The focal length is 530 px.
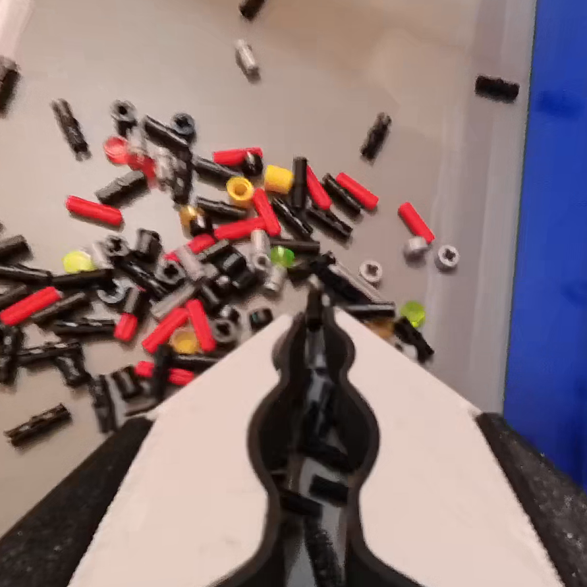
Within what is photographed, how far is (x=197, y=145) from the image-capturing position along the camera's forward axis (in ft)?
0.605

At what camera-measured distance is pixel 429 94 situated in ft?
0.675

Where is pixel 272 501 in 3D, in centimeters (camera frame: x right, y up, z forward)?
(-0.3, -3.1, 7.5)

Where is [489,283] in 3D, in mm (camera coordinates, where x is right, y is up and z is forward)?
(68, 2, 182)

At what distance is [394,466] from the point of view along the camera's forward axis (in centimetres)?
8.1

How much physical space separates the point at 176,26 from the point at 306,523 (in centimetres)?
17.0

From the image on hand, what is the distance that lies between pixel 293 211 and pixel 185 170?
0.117 ft

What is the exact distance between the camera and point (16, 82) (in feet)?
0.599

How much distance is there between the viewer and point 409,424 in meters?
0.090

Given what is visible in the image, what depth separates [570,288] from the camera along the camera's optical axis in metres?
0.138

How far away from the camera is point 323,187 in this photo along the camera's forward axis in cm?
18.2

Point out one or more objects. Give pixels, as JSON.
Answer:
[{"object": "small black pin", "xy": [314, 302]}]

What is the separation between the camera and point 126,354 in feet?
0.514
